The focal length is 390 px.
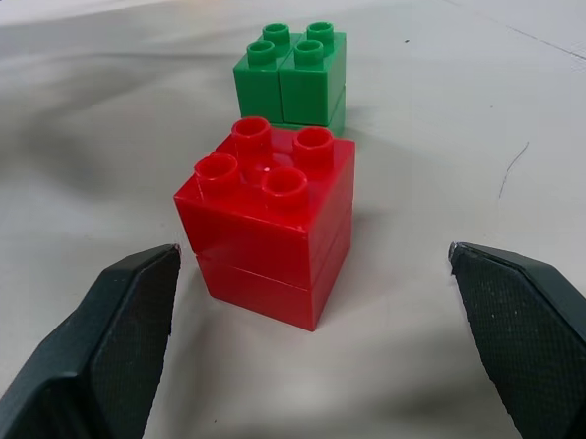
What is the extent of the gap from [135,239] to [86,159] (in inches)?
2.15

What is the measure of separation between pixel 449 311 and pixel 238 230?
0.06 metres

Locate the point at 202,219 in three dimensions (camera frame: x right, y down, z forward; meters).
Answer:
(-0.019, 0.000, 0.082)

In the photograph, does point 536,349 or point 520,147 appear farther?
point 520,147

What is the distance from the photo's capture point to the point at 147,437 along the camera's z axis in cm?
8.2

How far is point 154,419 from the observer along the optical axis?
0.08 metres

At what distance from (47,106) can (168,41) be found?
0.275 ft

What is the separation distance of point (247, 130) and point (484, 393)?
7.7 cm

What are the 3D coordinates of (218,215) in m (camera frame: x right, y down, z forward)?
(-0.015, -0.001, 0.079)

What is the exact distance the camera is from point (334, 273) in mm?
101

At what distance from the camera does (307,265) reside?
0.08 metres

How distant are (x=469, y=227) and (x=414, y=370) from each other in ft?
0.16

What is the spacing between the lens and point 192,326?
101 millimetres

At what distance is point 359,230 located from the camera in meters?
0.12

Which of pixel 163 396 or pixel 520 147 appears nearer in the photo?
pixel 163 396

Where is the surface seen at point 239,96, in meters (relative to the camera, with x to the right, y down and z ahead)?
(-0.018, -0.041, 0.131)

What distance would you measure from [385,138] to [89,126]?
0.418 ft

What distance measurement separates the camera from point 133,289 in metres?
0.07

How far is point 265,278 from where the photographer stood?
0.09 metres

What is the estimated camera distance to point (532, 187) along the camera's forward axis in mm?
128

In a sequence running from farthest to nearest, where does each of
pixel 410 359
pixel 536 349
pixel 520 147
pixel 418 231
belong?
pixel 520 147 → pixel 418 231 → pixel 410 359 → pixel 536 349

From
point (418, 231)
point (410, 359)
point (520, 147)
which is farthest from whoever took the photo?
point (520, 147)

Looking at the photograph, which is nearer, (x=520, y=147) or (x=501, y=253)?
(x=501, y=253)
